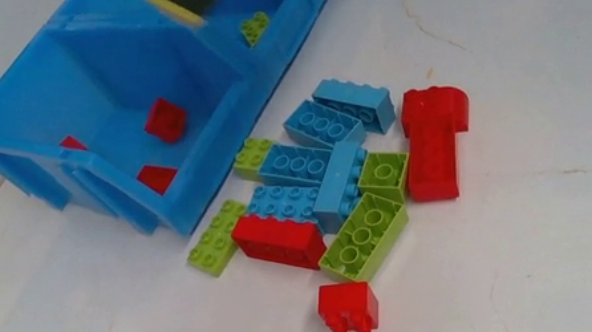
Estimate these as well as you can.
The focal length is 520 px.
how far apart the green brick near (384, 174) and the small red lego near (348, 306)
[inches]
4.4
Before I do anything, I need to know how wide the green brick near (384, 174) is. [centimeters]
3.1
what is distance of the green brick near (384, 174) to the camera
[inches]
14.9
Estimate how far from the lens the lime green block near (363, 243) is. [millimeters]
349
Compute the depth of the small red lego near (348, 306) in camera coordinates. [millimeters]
319
